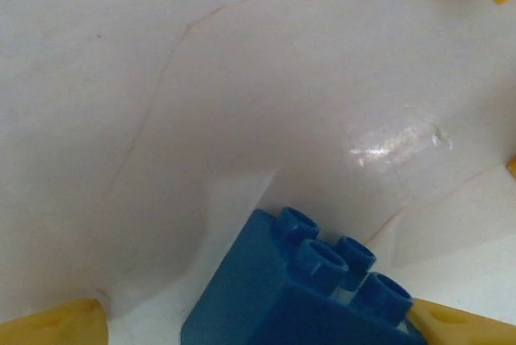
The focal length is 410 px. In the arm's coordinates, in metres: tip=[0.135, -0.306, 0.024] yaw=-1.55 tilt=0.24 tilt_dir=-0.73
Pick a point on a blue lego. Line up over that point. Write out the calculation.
Blue lego: pixel (300, 336)
Where the gripper would land: (245, 320)
Offset right in the image ≈ 0.005 m
Offset up in the image ≈ 0.014 m (measured parallel to the ground, though from here the point appears below the landing spot)
Image right, in the arm's axes = (cos(yaw), sin(yaw)) = (cos(-1.55), sin(-1.55)) = (0.021, -1.000)
Image up, in the arm's axes = (-sin(yaw), cos(yaw)) = (1.000, 0.021)
Move = offset right × image right + offset up × image up = 0.005 × (0.021, -1.000) + 0.014 × (1.000, 0.021) = (0.014, -0.005) m
Target = tip + move = (0.135, -0.306) + (0.014, -0.005) = (0.149, -0.311) m
Distance to move = √(0.014² + (-0.005)²) = 0.015 m
Already lined up (within 0.02 m)? 0.015 < 0.02, so yes
